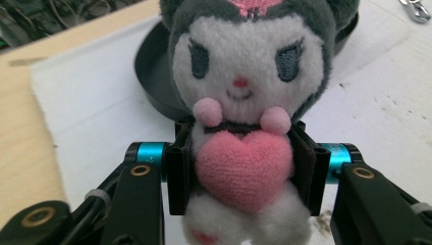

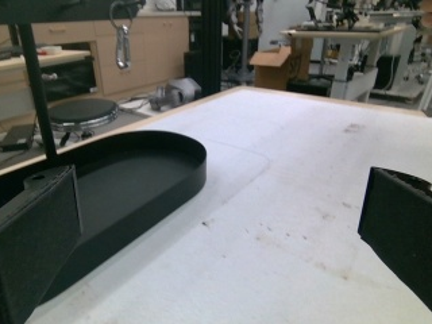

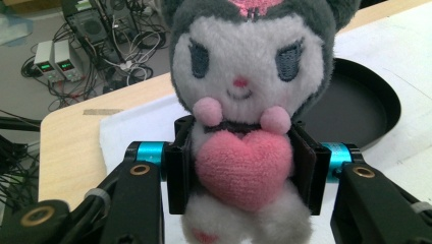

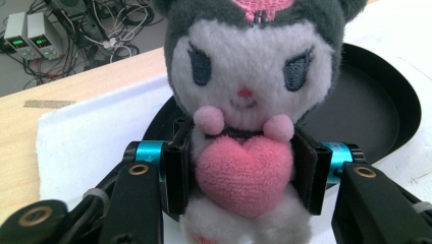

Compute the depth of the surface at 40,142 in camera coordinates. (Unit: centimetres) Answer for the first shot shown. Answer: About 24.3 cm
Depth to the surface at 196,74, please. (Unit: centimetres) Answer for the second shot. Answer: About 331.8 cm
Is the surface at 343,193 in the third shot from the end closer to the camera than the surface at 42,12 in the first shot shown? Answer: Yes
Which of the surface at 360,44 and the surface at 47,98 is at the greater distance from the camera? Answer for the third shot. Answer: The surface at 47,98
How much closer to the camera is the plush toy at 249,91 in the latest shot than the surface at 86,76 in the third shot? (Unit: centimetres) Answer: 131.3 cm
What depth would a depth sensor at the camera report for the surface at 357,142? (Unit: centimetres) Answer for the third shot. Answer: About 29.0 cm
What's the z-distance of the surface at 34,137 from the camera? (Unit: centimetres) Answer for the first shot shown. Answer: About 24.6 cm
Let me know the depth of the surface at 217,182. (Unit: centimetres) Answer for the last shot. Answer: About 7.0 cm
